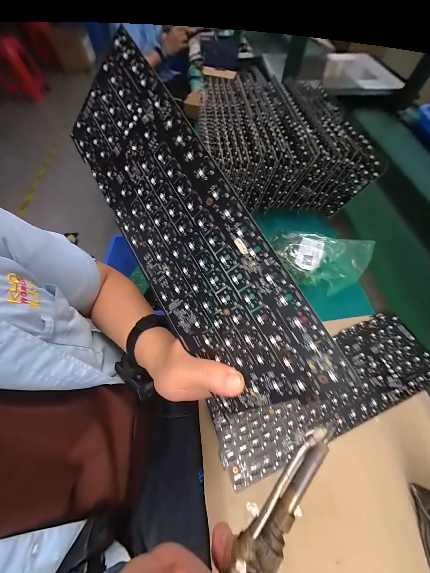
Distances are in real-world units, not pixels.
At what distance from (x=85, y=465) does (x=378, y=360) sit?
43.9cm

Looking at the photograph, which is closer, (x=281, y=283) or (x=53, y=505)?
(x=281, y=283)

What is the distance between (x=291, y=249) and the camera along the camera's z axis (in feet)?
1.213

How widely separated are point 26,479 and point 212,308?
23.4 cm

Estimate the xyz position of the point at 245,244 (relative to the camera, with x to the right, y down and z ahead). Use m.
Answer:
(0.024, -0.033, 0.154)

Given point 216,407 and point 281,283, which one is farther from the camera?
point 216,407

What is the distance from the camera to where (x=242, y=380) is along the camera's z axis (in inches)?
6.57

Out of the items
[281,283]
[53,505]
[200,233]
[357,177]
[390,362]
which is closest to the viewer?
[281,283]

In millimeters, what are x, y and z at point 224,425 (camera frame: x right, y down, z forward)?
(13, 198, 280)

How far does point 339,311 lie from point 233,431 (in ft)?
0.865

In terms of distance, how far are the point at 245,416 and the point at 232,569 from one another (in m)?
0.197

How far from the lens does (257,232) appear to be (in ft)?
0.485

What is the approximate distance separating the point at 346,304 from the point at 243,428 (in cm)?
26.5

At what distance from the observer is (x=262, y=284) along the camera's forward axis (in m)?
0.152

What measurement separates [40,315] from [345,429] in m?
0.412

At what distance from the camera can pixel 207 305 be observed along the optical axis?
0.179m

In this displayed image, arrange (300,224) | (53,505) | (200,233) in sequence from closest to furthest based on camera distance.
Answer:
(200,233) → (53,505) → (300,224)

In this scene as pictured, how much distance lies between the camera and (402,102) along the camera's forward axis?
688 millimetres

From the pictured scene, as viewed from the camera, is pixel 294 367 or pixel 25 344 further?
pixel 25 344

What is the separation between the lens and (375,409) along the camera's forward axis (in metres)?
0.290

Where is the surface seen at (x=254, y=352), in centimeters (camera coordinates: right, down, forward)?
(3.3, 5.5, 16.4)

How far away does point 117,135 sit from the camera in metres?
0.205

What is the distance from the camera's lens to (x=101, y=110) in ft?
0.704
